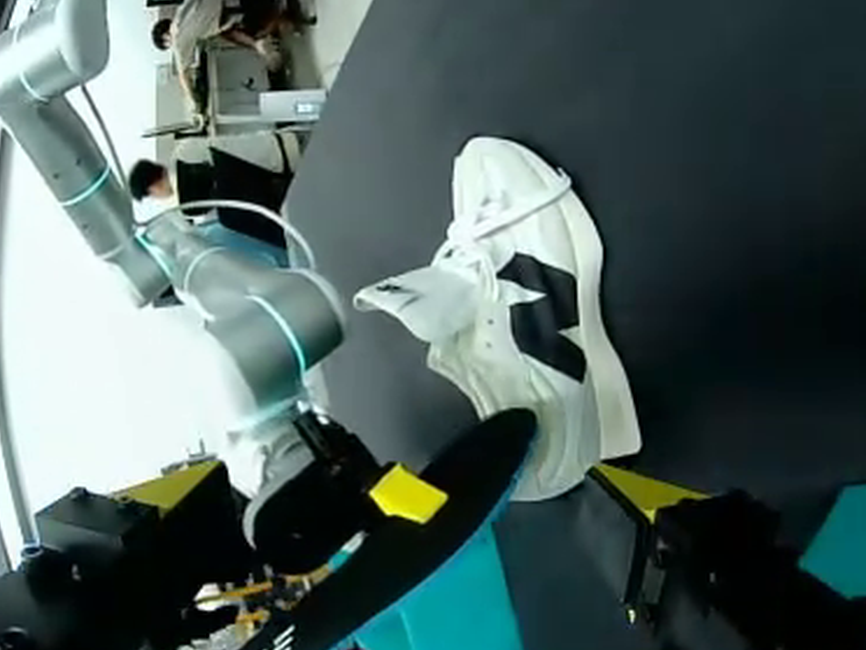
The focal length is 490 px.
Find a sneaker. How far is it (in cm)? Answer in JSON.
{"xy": [508, 315], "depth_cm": 32.7}
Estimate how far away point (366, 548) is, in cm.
24.6
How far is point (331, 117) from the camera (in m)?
0.82
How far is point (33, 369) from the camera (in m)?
2.59
